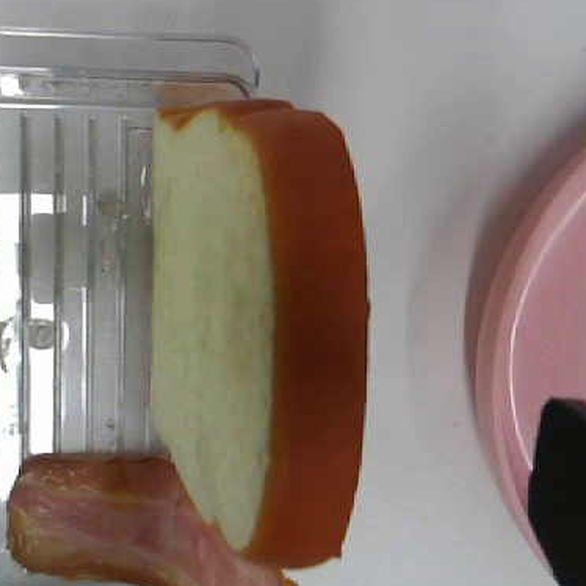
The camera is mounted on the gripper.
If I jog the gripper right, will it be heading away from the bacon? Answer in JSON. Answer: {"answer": true}
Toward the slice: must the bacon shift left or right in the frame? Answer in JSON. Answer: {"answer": "right"}
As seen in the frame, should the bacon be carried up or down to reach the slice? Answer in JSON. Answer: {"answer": "up"}
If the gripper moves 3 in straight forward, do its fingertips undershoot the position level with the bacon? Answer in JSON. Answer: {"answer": true}
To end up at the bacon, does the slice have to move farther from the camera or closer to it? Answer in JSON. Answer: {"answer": "farther"}
